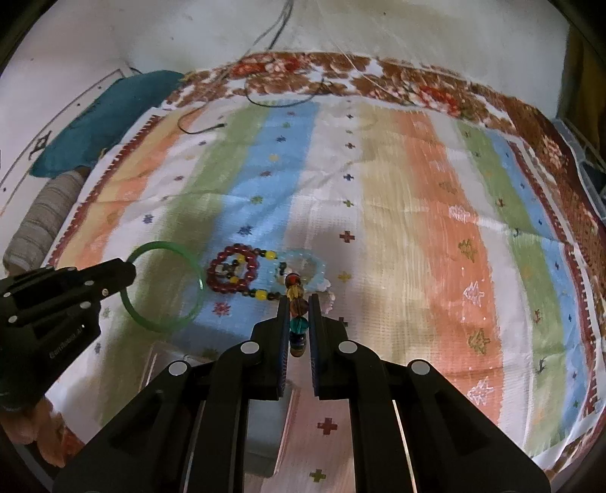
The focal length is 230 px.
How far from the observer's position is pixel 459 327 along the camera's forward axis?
0.759 ft

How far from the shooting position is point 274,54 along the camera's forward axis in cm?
66.7

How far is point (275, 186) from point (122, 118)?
2.265 feet

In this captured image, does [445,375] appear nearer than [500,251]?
Yes

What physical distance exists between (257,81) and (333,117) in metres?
0.369

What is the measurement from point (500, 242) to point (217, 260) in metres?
0.449

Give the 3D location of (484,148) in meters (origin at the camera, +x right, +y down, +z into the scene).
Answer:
(0.481, -0.262, 0.431)

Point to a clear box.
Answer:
[264, 447]

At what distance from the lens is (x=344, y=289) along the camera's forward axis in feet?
0.877

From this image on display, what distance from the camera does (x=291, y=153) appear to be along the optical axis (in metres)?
0.415

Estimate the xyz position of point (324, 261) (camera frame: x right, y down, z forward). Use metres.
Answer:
(0.027, 0.017, 0.288)

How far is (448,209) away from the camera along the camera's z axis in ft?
1.059

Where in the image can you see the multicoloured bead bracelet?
[297, 303]

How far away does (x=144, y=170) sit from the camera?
43.7 centimetres

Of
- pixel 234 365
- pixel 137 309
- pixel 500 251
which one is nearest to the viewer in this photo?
pixel 234 365

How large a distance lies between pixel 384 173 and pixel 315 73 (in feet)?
1.780

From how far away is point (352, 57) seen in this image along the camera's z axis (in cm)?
61.0

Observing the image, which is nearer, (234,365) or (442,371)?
(234,365)

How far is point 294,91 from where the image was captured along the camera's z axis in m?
0.589
